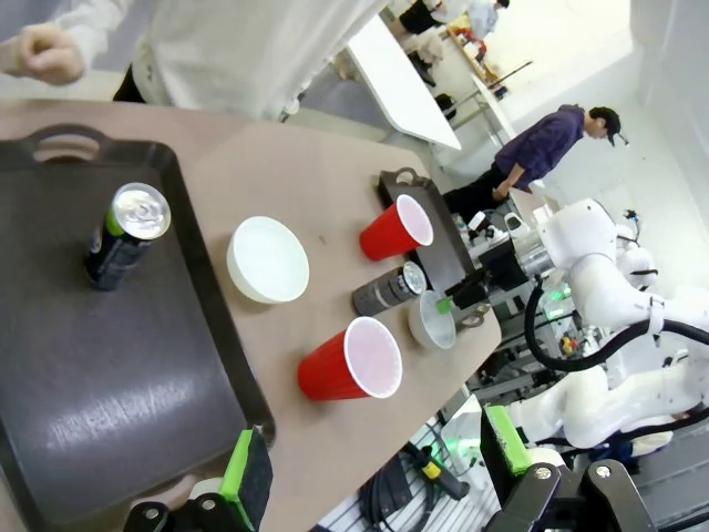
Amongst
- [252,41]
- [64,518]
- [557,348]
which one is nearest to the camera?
[64,518]

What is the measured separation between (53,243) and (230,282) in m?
0.232

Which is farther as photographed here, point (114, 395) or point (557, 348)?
point (557, 348)

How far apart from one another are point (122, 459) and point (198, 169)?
0.400 m

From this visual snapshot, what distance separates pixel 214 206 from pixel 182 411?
283 millimetres

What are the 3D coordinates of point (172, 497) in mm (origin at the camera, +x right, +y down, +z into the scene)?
(-174, 224, 336)

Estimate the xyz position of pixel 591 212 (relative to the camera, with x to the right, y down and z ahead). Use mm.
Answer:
(378, -96, 535)

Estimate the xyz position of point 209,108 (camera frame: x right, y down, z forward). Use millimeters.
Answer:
(-225, -276, 603)

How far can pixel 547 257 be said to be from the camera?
57.3cm

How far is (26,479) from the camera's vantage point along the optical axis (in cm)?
22.4

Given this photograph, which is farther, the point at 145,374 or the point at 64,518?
the point at 145,374

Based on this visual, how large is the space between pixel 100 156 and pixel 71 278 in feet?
0.538

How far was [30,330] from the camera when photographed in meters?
0.281

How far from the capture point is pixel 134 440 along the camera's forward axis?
1.063ft

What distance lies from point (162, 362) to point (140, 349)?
0.096ft

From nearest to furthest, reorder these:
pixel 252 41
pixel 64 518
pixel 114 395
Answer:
pixel 64 518
pixel 114 395
pixel 252 41

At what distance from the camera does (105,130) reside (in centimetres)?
42.6

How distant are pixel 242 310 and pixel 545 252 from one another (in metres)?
0.457

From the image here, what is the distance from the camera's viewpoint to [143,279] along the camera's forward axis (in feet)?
1.346

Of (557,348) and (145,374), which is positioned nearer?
(145,374)

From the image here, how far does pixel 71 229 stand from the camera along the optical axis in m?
0.354

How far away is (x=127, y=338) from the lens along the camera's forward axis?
36.6 centimetres

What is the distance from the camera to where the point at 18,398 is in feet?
0.813
